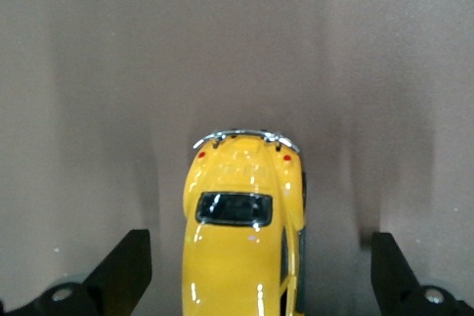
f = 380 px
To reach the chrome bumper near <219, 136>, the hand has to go left.
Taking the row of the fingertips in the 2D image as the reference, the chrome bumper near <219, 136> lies above it.
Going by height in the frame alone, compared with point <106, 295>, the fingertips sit higher.
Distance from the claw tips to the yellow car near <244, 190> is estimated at 4.6 centimeters.
